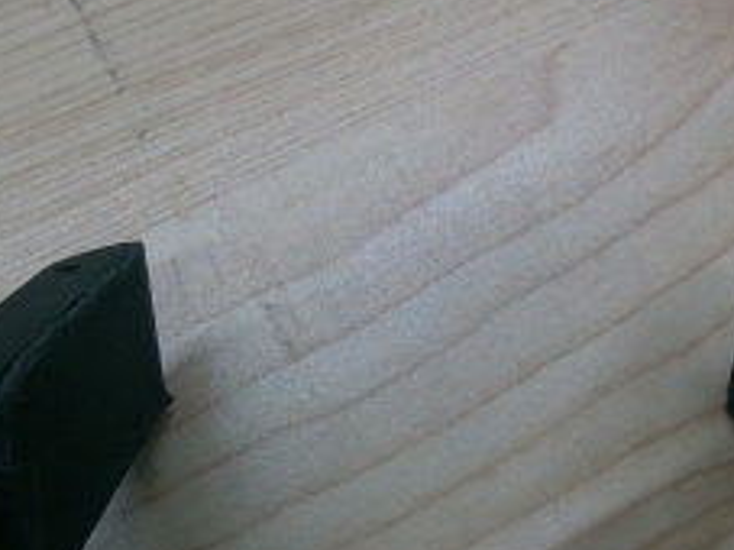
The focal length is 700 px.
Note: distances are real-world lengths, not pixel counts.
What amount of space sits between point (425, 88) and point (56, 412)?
8.6cm

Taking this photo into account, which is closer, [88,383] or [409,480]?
[88,383]

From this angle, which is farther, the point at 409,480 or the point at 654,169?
the point at 654,169

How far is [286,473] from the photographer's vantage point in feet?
0.326

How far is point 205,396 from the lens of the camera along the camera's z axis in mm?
105

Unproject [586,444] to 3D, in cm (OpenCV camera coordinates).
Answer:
(3.2, 2.5, 9.9)

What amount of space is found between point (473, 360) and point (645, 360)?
26mm

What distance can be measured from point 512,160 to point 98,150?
0.234 ft

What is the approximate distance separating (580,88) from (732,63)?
0.030m

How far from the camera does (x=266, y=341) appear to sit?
10.8 cm

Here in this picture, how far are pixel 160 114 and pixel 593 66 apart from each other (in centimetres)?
7.9

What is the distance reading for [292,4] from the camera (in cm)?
13.7

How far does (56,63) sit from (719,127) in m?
0.120

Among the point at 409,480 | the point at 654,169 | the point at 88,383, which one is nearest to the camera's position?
the point at 88,383

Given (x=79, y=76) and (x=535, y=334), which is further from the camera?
(x=79, y=76)

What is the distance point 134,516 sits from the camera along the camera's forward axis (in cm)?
9.8

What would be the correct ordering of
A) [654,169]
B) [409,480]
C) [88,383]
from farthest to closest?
[654,169] → [409,480] → [88,383]

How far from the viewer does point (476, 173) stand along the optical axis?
0.394 ft

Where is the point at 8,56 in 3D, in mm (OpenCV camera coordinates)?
(-65, -40, 133)

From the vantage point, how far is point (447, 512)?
96 millimetres

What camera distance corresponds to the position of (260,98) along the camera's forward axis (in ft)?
0.421

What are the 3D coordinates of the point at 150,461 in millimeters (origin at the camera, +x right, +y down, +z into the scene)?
(-31, 27, 101)

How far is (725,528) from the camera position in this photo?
9.3cm
